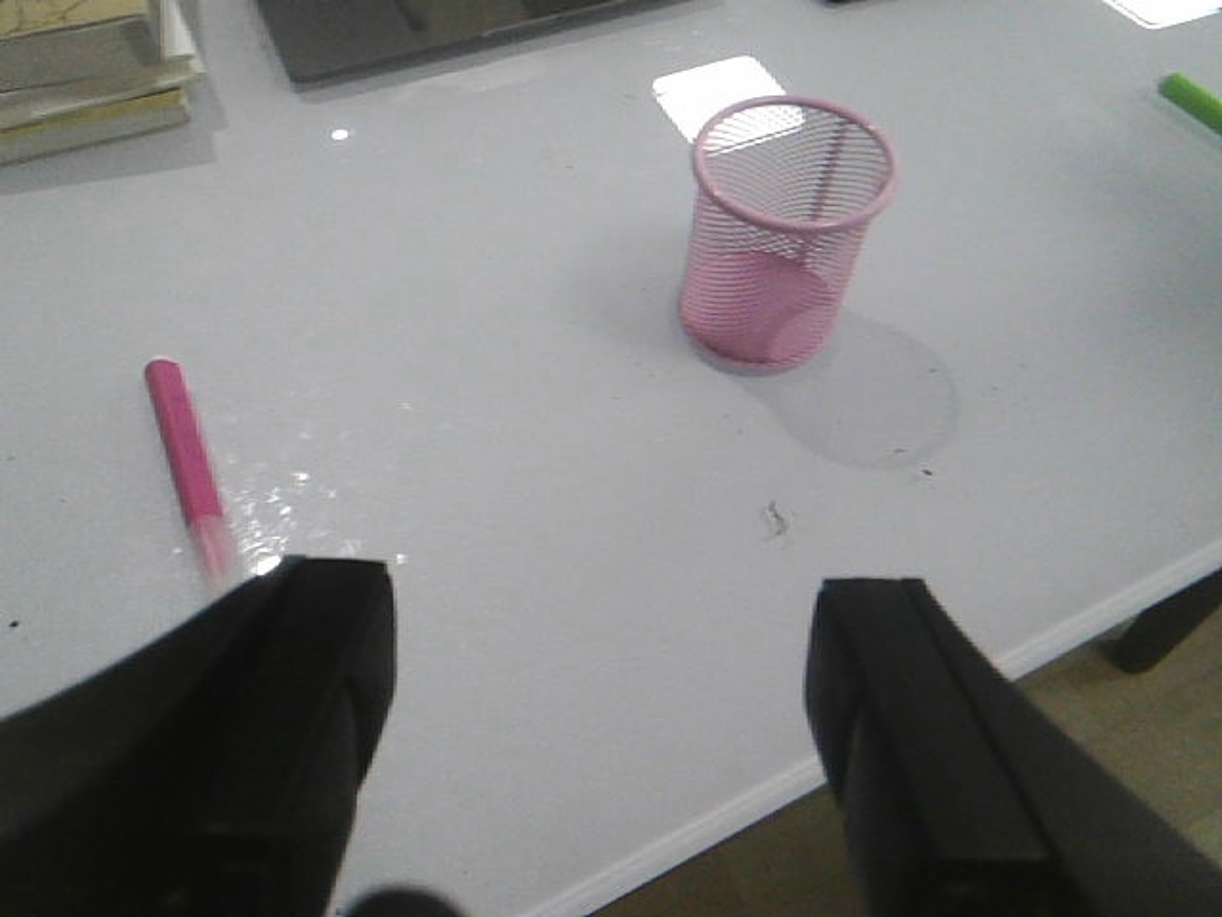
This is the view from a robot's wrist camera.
Turn this photo 90° to the right: does the lime green marker at (1177, 86) end up below or above the pink marker at (163, 373)?
(A) above
(B) below
=> B
Which direction, left or right, would the pink marker at (163, 373) need to go to end up on the other side of the lime green marker at (1177, 86) as seen by the camera?
(A) left
(B) right
=> B
If this photo were cropped to just its right half, would most of the pink holder at (795, 172) survive the crop?
(A) no
(B) yes
=> B
Sliding the camera sideways to centre the pink holder at (795, 172), which way should it move, left or right?
(A) left
(B) right
=> B
